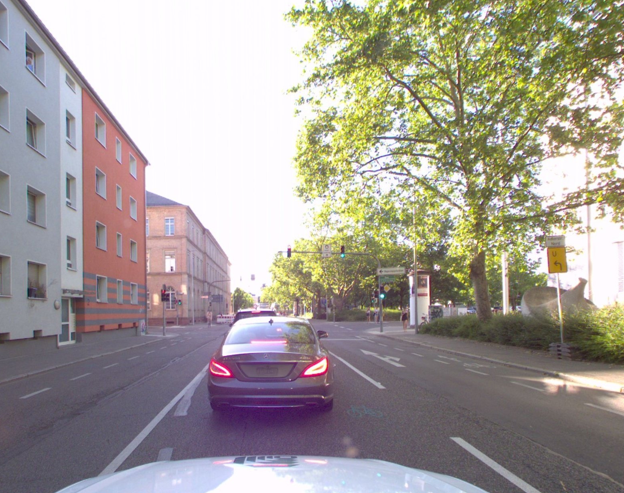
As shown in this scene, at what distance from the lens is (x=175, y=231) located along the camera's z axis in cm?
4381

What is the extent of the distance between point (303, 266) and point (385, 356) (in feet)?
146

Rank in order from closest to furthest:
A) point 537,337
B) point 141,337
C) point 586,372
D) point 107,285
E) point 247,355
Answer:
point 247,355, point 586,372, point 537,337, point 107,285, point 141,337

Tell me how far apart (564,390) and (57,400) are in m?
9.47

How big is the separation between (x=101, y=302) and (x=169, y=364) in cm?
1085

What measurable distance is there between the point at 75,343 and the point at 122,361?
6.49 m

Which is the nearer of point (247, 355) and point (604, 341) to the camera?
point (247, 355)

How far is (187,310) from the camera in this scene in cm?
4257

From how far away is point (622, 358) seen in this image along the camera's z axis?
1044 cm

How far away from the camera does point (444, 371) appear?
989 centimetres

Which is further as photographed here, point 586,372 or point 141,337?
point 141,337

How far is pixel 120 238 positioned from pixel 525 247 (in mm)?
21280

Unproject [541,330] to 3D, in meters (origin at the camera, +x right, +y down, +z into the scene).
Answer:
(7.16, 2.73, 13.25)

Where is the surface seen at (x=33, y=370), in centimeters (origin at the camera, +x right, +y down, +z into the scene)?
(-778, 334, 953)

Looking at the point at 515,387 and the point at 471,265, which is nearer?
the point at 515,387

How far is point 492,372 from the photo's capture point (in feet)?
32.3

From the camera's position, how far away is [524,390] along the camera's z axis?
7579 millimetres

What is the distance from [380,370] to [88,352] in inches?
442

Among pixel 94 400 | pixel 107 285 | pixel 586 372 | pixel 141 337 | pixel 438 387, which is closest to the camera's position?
pixel 94 400

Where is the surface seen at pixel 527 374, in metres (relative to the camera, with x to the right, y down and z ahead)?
(5.05, 3.06, 9.70)

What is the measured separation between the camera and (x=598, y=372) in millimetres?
9373

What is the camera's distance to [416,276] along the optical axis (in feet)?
96.1

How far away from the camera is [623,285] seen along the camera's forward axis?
2651 cm
